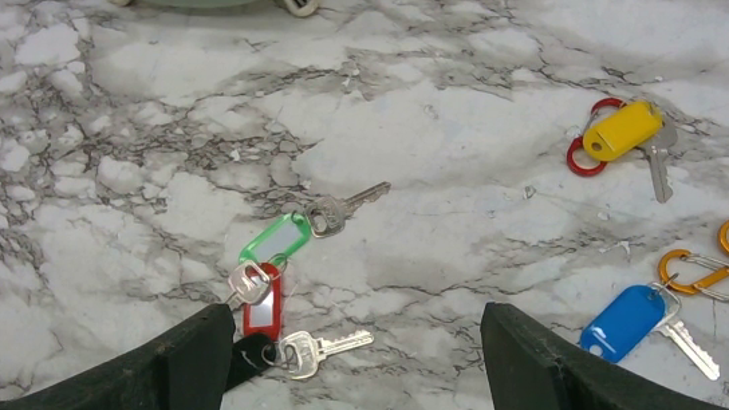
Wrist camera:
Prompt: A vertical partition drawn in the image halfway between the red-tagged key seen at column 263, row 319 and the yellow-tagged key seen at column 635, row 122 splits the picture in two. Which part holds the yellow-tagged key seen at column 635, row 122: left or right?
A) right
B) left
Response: A) right

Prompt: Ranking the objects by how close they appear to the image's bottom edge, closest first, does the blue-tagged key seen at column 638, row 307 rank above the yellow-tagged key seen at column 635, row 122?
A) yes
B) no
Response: A) yes

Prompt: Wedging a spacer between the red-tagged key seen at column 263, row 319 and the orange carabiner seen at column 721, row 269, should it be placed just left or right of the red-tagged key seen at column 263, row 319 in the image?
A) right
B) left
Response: A) right

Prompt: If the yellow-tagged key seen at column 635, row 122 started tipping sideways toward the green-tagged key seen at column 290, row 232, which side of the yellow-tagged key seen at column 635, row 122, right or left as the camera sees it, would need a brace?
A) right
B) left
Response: B) left

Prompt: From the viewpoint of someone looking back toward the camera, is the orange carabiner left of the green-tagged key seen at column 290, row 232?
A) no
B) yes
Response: B) yes

